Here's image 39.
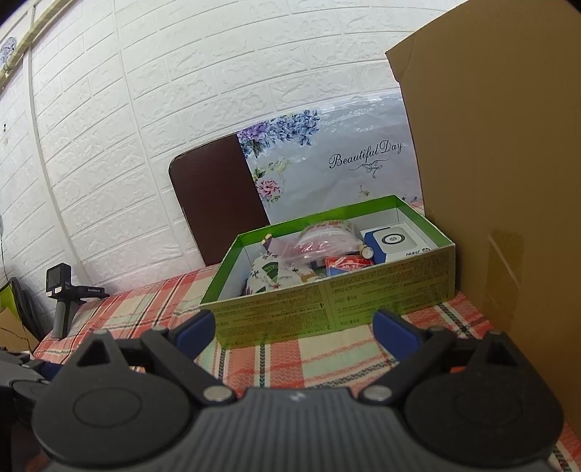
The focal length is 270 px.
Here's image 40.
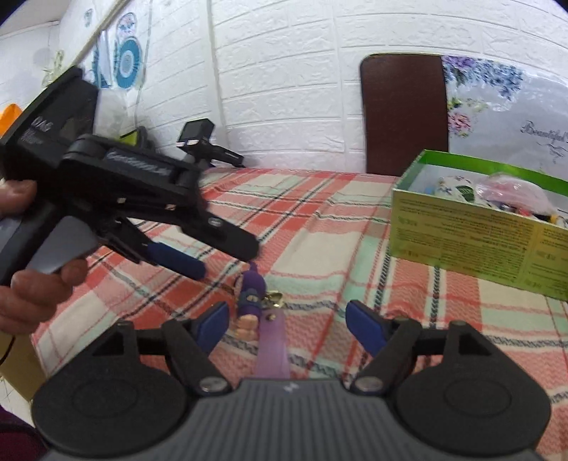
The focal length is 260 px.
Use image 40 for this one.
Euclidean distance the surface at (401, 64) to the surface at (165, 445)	0.550 metres
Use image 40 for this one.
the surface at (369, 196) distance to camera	0.377 metres
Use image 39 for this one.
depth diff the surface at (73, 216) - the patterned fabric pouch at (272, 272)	0.180 metres
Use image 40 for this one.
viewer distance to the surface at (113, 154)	0.095 metres
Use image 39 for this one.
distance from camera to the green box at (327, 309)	0.264 metres
